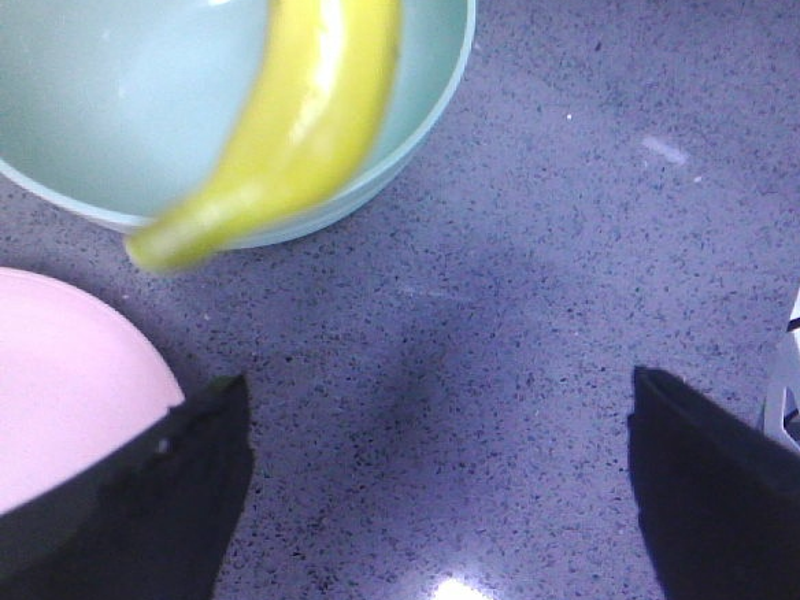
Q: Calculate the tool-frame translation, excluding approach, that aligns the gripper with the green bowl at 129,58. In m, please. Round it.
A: left: 0.14 m / up: 0.05 m
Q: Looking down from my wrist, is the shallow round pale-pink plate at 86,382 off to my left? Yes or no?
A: yes
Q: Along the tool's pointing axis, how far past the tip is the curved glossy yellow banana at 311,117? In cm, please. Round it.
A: 5 cm
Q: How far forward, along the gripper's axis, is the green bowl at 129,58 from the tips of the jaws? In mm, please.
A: 237 mm
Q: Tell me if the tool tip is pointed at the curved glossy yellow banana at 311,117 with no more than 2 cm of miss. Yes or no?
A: no
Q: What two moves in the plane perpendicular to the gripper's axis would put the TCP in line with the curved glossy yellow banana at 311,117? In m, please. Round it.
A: left: 0.03 m / up: 0.05 m
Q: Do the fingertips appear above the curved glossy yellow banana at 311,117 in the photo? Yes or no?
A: no
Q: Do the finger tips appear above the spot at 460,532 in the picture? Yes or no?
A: yes
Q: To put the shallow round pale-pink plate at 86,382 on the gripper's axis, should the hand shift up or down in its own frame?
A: down
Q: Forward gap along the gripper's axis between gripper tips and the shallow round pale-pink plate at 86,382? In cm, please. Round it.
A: 15 cm
